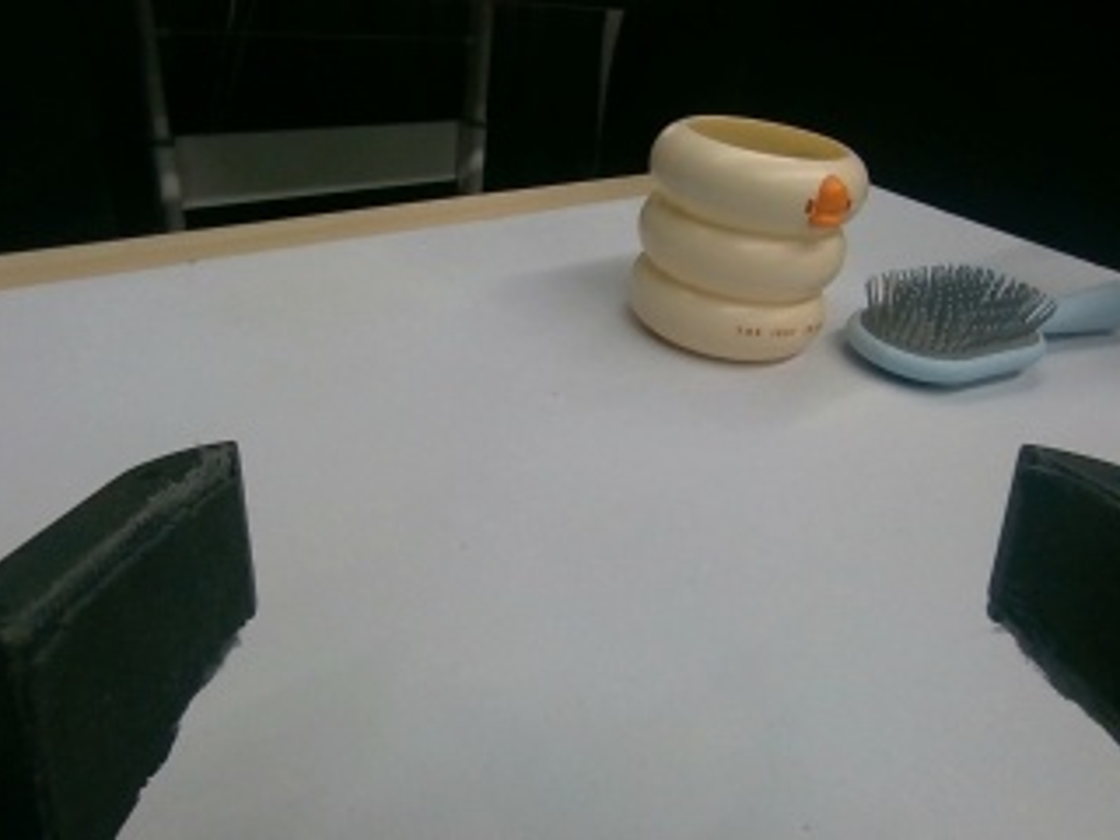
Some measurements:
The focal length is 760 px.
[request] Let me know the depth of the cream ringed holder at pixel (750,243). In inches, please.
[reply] That's 13.3 inches.
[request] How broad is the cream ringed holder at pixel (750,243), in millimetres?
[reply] My estimate is 95 millimetres.
